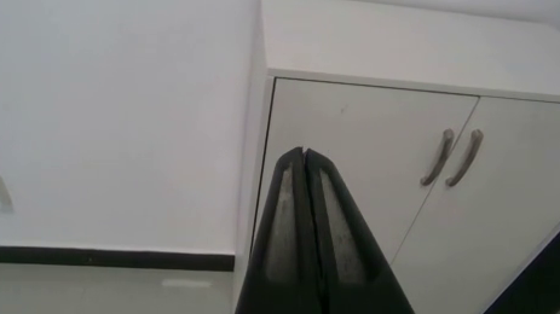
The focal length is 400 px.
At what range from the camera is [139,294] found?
3.232ft

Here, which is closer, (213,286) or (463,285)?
(463,285)

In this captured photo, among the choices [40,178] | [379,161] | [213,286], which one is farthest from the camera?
[213,286]

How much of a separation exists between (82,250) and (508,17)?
105.2cm

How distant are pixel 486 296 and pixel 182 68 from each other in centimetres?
71.8

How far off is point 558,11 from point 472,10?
0.155 m

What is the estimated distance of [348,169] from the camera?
1.655 ft

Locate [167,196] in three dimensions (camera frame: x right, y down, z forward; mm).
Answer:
(-258, 90, 894)

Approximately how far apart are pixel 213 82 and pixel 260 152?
30.8 centimetres

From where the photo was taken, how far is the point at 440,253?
2.138ft

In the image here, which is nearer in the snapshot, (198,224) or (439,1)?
(439,1)

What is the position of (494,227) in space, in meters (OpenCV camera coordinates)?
(0.335, 0.111, 0.619)

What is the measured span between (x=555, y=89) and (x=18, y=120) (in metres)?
0.866

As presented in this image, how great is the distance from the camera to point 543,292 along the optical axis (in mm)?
827

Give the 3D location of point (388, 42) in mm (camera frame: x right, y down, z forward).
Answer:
(137, -144, 512)

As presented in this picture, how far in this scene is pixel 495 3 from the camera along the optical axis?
680 millimetres

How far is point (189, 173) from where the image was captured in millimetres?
856

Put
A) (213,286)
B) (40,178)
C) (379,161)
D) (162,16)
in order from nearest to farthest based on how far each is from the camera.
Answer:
(379,161) → (162,16) → (40,178) → (213,286)

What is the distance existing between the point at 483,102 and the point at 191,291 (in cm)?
82.6

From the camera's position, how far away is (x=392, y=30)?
0.551m

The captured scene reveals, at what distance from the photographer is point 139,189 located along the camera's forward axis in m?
0.876

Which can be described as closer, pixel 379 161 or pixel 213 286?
pixel 379 161

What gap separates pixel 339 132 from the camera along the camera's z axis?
1.523 ft
